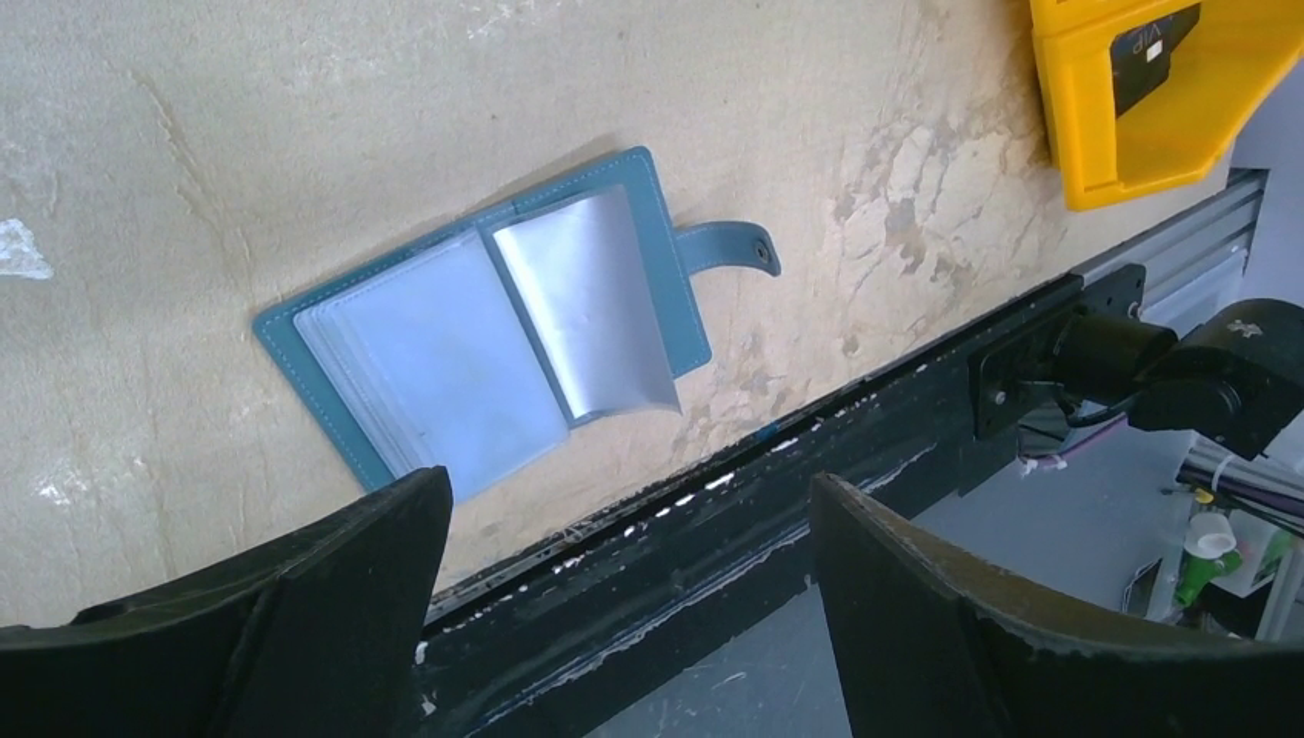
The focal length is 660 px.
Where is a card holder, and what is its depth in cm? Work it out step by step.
Position in the image: (672, 252)
Opposite edges: (320, 423), (756, 226)
Size in pixels = sqrt((756 - 320)^2 + (423 - 226)^2) = 478 px
Physical size ≈ 18.6 cm
Distance = focal length * physical size / size in pixels = 660 * 18.6 / 478 = 25.7 cm
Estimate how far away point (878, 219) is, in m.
0.363
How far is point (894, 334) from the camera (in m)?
0.402
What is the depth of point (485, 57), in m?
0.235
